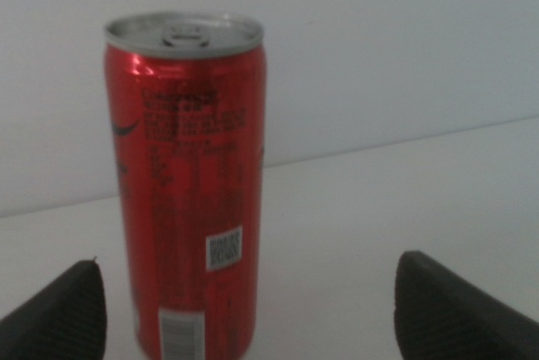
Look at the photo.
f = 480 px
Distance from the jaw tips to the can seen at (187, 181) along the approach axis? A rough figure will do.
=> Approximately 5 cm
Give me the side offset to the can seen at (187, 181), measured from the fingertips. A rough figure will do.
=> Left 2 cm
